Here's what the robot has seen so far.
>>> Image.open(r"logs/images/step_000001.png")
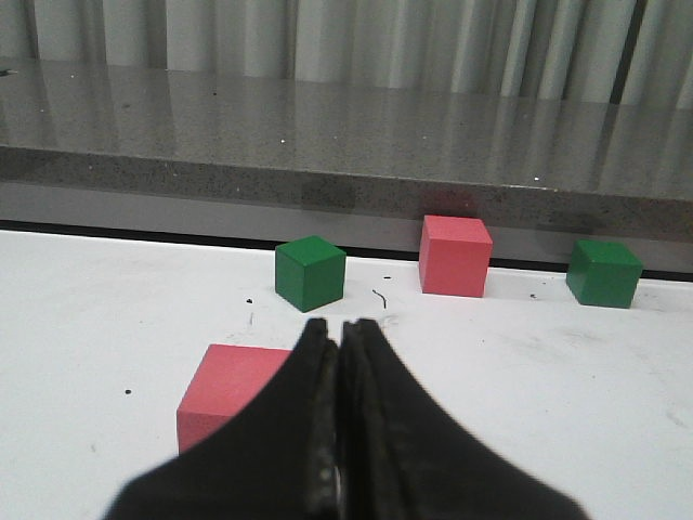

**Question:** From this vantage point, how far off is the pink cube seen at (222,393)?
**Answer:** Approx. 29.0 centimetres

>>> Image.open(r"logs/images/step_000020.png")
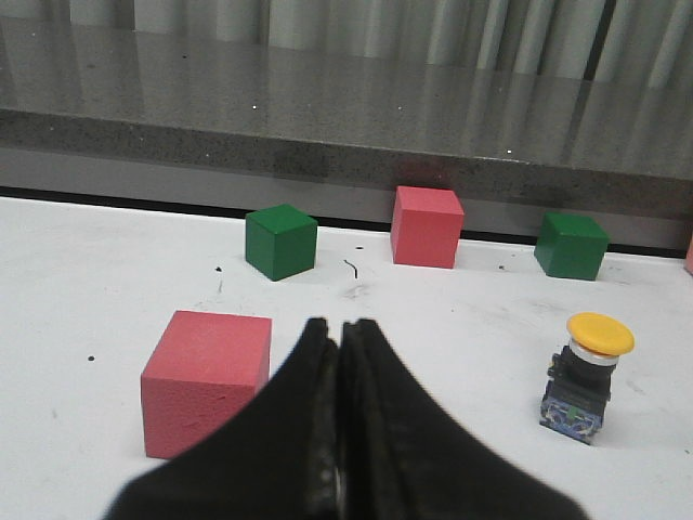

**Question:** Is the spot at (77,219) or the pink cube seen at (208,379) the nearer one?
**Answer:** The pink cube seen at (208,379)

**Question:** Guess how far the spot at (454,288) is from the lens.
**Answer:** Approx. 49.4 centimetres

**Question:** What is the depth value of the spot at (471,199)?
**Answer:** Approx. 57.0 centimetres

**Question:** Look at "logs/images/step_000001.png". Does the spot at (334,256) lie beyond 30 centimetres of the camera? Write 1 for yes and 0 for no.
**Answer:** 1

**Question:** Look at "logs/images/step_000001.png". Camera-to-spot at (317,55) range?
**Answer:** Approx. 109.7 centimetres

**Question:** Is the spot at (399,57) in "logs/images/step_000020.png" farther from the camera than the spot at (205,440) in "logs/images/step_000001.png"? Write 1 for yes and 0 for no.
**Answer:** 1

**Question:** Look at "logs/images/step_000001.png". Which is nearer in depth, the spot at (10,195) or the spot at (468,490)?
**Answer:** The spot at (468,490)

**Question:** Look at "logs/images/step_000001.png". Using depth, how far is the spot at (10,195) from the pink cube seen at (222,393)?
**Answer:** Approx. 44.3 centimetres

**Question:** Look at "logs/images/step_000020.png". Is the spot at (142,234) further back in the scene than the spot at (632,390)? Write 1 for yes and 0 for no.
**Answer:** 1

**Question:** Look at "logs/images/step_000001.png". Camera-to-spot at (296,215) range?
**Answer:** Approx. 57.9 centimetres

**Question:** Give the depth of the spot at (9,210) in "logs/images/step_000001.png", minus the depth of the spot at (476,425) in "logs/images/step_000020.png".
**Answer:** 25.2 centimetres

